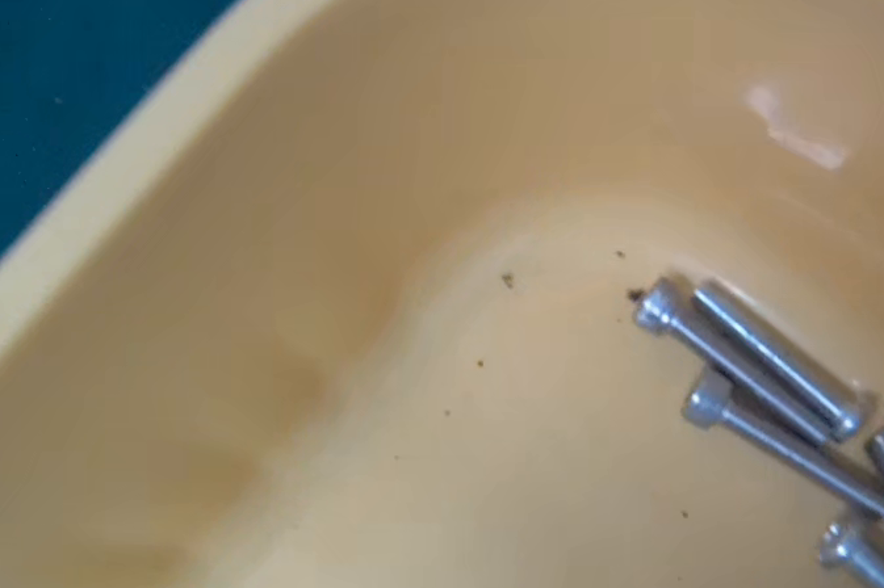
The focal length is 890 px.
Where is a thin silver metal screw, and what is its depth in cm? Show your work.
Position in the image: (712, 404)
Opposite edges: (692, 388), (878, 519)
Size in pixels = sqrt((878 - 692)^2 + (519 - 388)^2) = 228 px
Physical size: about 3.6 cm
Depth = focal length * physical size / size in pixels = 890 * 3.6 / 228 = 14.1 cm
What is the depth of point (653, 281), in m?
0.150
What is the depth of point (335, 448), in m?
0.141
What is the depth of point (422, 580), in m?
0.142
